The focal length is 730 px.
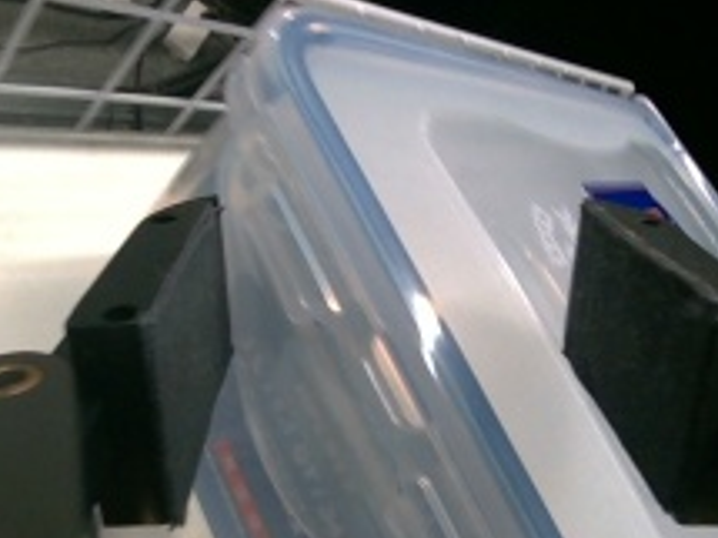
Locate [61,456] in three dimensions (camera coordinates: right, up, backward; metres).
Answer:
(-0.025, -0.015, -0.059)

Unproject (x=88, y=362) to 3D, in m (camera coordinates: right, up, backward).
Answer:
(-0.028, -0.010, -0.074)

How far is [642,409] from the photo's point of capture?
91mm

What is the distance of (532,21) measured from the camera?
1.13 m

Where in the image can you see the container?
[445,375]

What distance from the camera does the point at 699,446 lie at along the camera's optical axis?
81 millimetres

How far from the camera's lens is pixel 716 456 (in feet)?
0.27

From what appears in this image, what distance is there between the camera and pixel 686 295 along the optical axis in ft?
0.27

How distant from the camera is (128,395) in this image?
0.245ft

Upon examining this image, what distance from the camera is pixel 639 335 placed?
0.302 ft

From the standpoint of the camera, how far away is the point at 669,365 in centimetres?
8.4
